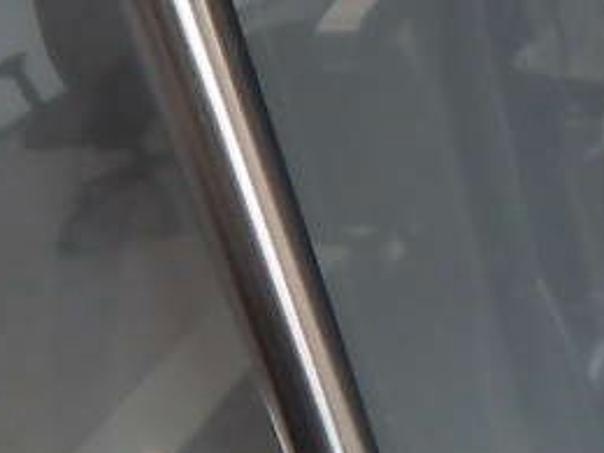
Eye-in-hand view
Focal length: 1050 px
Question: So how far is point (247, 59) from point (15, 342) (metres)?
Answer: I'd say 0.216 metres.

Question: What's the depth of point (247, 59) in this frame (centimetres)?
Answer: About 24.2 centimetres.

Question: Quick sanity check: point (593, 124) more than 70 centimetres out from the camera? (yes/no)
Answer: no

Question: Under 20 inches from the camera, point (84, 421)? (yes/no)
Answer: yes

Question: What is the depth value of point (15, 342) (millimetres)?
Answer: Roughly 414 millimetres from the viewpoint.

